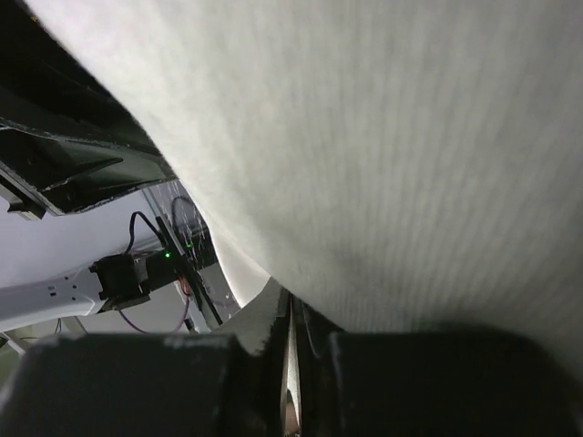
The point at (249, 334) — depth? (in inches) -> 3.0 in
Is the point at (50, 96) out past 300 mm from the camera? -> nope
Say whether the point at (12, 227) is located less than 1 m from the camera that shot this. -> yep
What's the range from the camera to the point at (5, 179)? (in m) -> 0.196 m
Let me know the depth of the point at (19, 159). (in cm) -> 18.8 cm
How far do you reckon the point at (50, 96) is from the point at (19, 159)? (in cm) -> 4.1 cm
